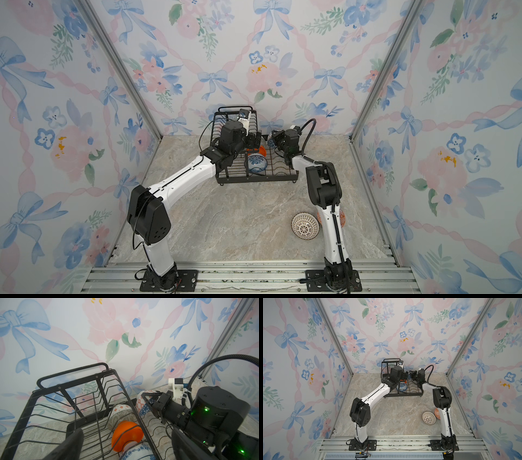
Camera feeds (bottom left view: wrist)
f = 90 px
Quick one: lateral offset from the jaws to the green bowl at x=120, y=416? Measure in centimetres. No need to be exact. 2 cm to the left.
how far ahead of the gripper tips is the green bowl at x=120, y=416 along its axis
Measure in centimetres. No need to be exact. 17 cm.
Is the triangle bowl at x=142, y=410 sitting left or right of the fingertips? Right.
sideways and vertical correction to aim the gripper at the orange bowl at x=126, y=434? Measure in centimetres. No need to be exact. 0 cm to the left, 17 cm down.
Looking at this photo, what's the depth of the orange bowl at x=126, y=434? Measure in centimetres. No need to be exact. 28 cm.
